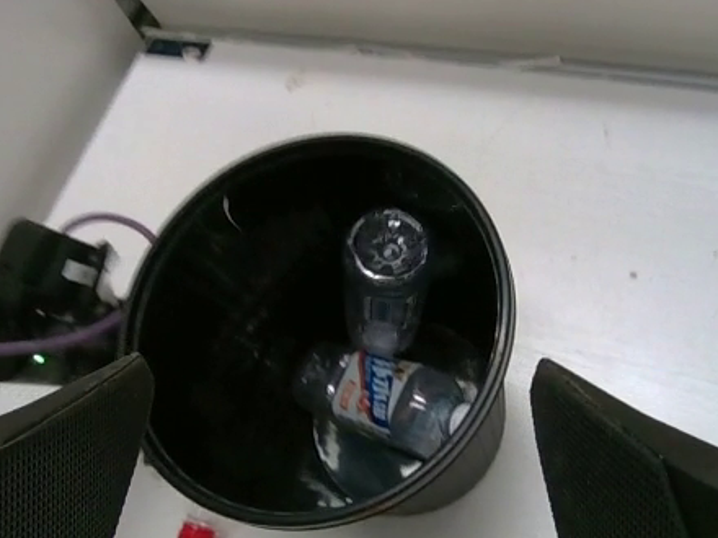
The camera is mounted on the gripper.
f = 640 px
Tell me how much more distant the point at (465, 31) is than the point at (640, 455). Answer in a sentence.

That's about 0.639 m.

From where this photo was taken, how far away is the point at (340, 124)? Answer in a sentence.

It's about 0.759 m away.

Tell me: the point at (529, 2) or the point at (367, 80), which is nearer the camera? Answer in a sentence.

It's the point at (529, 2).

